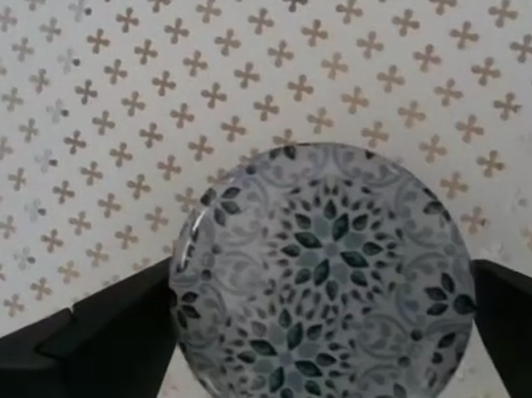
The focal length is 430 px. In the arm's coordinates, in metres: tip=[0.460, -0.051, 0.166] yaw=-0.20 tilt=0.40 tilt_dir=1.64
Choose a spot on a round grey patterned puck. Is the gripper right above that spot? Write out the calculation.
Round grey patterned puck: at (321, 289)
Spot straight below the gripper: (326, 276)
Error right in the image ≈ -0.001 m
Error up in the image ≈ 0.000 m
Image right, in the arm's axes = (cos(yaw), sin(yaw)) = (cos(-0.20), sin(-0.20)) = (0.980, -0.199)
Image up, in the arm's axes = (-sin(yaw), cos(yaw)) = (0.199, 0.980)
Move = error right · image right + error up · image up = -0.001 · (0.980, -0.199) + 0.000 · (0.199, 0.980) = (-0.001, 0.000) m
New position = tip + move = (0.460, -0.051) + (-0.001, 0.000) = (0.459, -0.051) m
Distance to move = √((-0.001)² + 0.000²) = 0.001 m
Lined up (within 0.02 m)? 0.001 < 0.02, so yes
